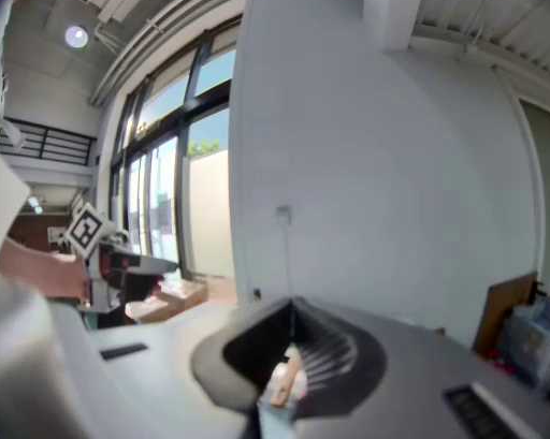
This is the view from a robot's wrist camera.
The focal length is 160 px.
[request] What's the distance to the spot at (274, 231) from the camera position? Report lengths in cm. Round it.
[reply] I'd estimate 94 centimeters.
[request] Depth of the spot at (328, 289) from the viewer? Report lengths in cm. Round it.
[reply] I'd say 82 centimeters.
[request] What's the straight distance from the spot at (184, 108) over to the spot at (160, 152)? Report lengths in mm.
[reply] My estimate is 684 millimeters.
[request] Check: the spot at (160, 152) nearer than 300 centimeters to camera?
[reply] yes
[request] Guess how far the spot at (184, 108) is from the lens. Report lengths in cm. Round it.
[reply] I'd estimate 161 centimeters.
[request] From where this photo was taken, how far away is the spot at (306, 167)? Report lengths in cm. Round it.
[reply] 87 centimeters from the camera.
